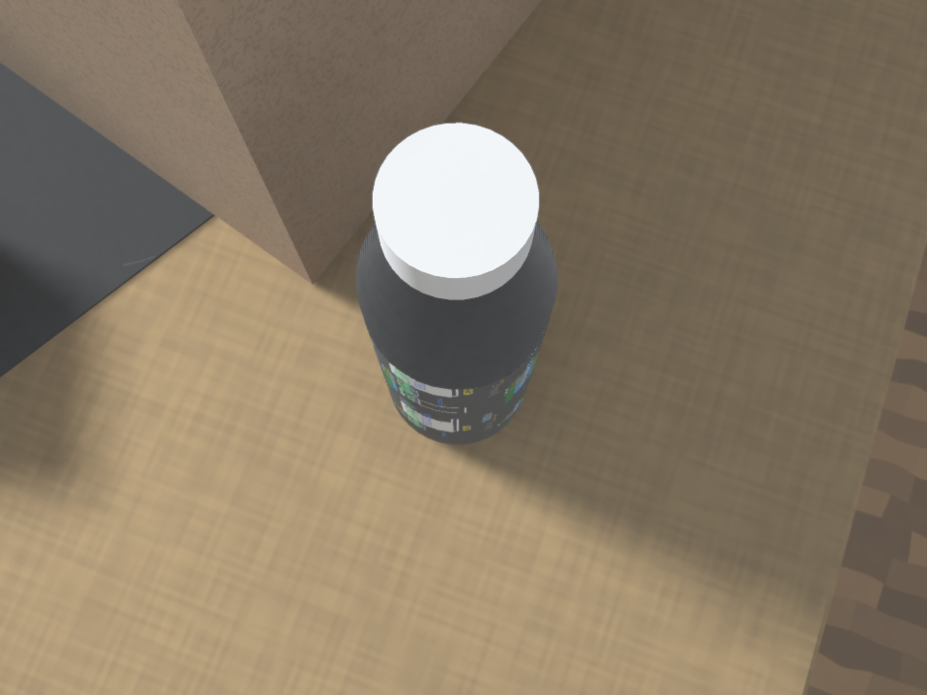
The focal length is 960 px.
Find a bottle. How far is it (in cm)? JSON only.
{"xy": [456, 281], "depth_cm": 17.2}
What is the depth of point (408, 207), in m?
0.173
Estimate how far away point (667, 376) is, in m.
0.314
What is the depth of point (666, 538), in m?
0.301
